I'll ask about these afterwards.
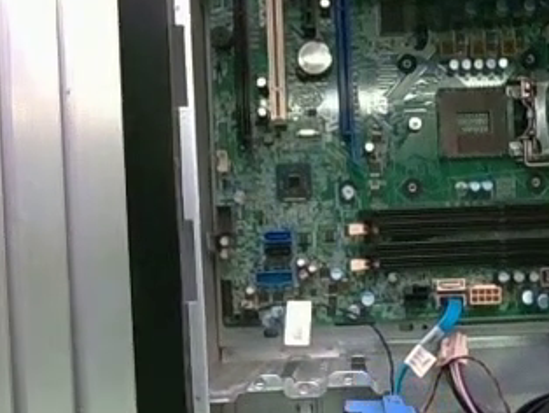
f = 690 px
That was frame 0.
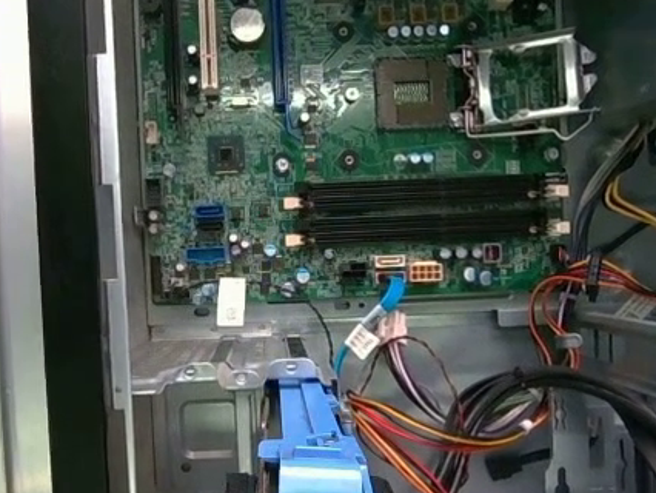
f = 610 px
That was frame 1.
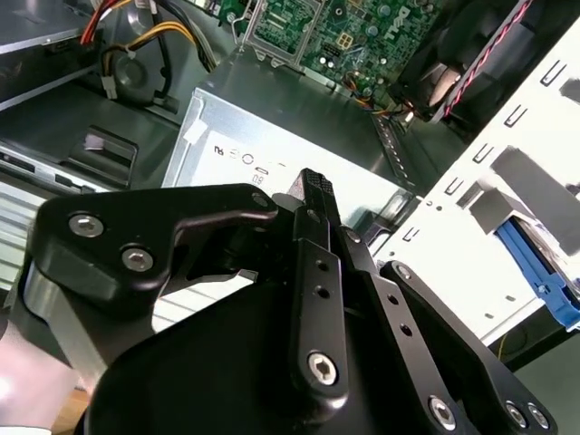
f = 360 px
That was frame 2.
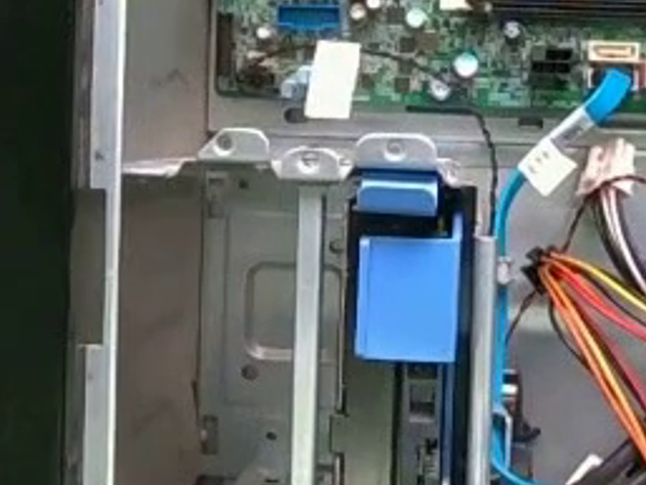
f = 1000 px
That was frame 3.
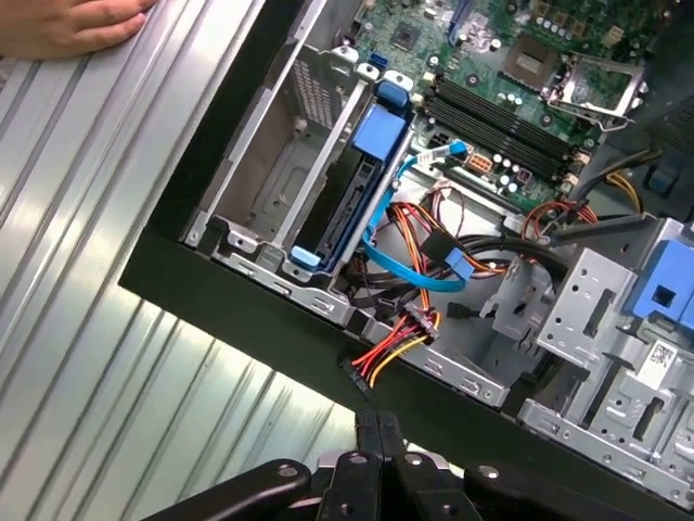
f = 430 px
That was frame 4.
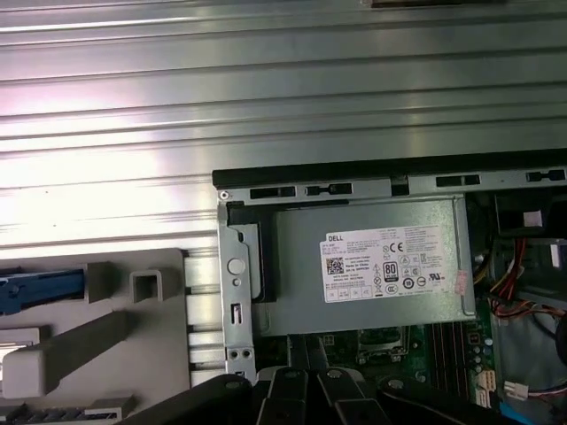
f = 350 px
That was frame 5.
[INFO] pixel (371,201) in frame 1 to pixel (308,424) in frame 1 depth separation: 18.5 centimetres
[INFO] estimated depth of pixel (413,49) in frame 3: 34.0 centimetres
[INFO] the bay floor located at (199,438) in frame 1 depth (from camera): 36.0 centimetres
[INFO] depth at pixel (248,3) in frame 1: 35.0 centimetres
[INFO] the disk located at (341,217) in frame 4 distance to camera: 24.6 centimetres
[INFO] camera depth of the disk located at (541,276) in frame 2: 30.1 centimetres
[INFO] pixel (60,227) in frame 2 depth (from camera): 7.0 centimetres
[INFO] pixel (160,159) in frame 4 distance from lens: 40.3 centimetres
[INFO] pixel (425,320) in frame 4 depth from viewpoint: 22.7 centimetres
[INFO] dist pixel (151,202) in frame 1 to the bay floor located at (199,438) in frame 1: 14.5 centimetres
